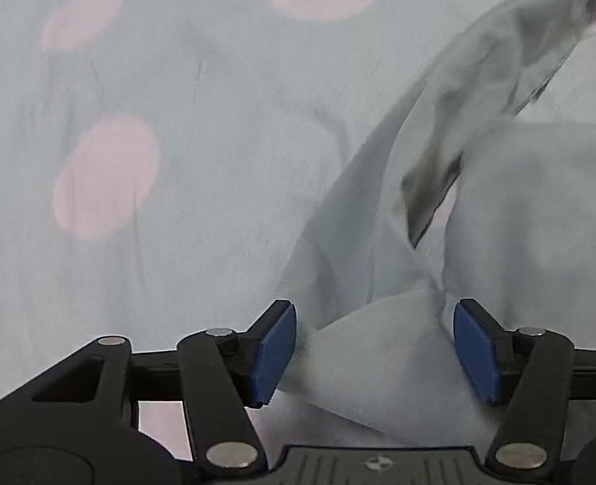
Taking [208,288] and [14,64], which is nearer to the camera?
[208,288]

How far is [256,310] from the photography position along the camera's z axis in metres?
0.218

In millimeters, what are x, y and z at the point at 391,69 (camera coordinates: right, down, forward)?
(51, -96, 259)

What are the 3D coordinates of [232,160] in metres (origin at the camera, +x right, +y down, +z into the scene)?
(-0.034, -0.041, 0.248)

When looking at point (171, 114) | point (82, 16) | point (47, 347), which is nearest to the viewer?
point (47, 347)

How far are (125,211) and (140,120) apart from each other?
5.7 cm

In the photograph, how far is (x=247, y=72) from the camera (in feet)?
0.883

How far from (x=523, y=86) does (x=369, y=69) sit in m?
0.086

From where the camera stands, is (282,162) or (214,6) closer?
(282,162)

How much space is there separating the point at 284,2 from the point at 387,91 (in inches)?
3.95

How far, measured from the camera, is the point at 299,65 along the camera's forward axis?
267mm

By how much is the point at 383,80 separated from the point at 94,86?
0.180 metres

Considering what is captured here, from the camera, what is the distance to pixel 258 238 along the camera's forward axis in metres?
0.231

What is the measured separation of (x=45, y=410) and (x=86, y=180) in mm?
208

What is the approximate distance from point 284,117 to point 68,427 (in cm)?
21.1

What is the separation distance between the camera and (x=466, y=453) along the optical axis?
2.47 inches

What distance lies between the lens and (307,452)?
67 millimetres

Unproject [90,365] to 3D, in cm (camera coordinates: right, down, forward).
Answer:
(-4.3, 2.6, 9.2)

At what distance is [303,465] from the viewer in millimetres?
64

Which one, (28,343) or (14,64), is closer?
(28,343)

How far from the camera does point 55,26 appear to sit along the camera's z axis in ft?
1.031

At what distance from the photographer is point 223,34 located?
0.932 feet

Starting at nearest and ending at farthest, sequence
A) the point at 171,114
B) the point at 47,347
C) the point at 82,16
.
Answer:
the point at 47,347 → the point at 171,114 → the point at 82,16
